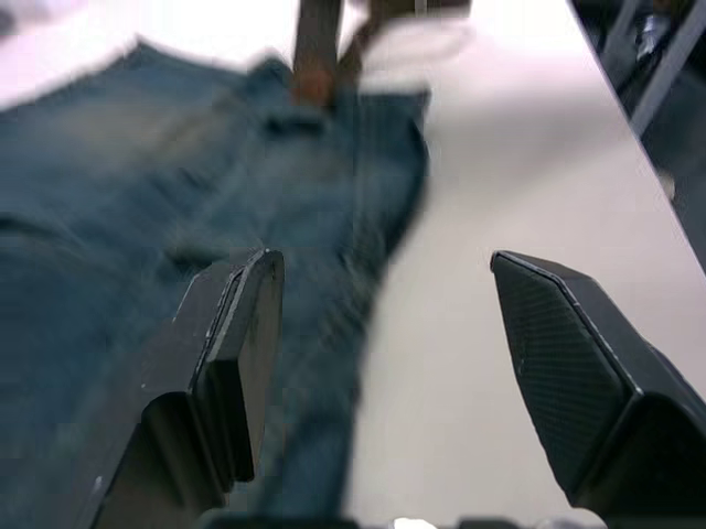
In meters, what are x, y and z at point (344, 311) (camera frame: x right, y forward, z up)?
(-0.003, 0.210, -0.023)

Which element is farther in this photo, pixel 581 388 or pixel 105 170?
pixel 105 170

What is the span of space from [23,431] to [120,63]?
1.356 ft

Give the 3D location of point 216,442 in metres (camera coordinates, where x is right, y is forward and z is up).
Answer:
(-0.019, 0.062, -0.025)

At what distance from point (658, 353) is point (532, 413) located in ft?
0.089

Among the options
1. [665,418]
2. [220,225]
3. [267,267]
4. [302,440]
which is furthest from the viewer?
[220,225]

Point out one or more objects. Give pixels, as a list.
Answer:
- denim [314,320]

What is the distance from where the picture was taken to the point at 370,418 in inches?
7.25

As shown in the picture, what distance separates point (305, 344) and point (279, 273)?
0.112 metres

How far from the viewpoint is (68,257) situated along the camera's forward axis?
0.255 meters

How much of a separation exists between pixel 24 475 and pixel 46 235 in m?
0.151

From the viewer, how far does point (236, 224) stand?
0.869 ft

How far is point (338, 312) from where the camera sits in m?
0.208

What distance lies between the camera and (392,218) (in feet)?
0.840

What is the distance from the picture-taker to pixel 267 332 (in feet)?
0.255

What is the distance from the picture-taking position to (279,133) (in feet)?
1.102

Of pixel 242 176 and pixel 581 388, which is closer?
pixel 581 388

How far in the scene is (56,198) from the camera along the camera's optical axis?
29.1cm
